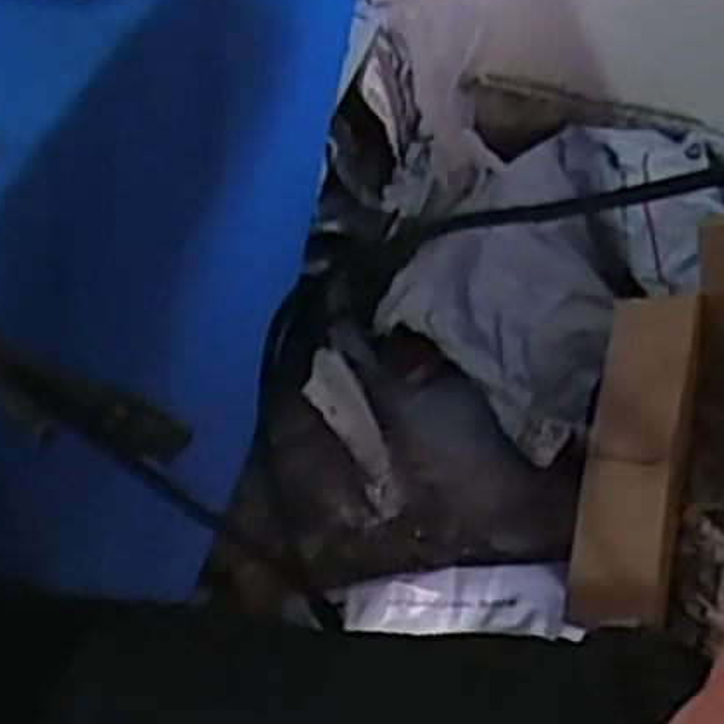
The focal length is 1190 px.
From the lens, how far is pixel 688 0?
91.7 cm

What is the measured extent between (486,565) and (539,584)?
4.7cm

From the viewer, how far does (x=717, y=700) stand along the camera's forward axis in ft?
0.915

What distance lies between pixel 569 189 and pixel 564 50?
0.368 ft

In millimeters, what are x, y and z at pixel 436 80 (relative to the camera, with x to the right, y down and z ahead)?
(60, -227, 946)

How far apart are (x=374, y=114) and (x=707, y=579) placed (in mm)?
462

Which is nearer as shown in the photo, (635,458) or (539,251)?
(635,458)

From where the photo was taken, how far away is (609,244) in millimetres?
1019

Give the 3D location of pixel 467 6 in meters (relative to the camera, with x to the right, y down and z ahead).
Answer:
(0.084, -0.282, 0.930)

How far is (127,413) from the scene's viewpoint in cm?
39.4

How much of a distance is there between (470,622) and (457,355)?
8.94 inches

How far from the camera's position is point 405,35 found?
0.926 metres

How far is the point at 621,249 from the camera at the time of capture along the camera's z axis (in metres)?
1.023

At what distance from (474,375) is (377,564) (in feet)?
0.663

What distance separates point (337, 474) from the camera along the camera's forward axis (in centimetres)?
104.5

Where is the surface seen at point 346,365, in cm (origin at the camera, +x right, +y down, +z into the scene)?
(-1.3, 0.2, 103.3)

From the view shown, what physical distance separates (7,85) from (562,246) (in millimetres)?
602

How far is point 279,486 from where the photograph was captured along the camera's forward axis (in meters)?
1.051

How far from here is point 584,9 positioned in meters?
0.916
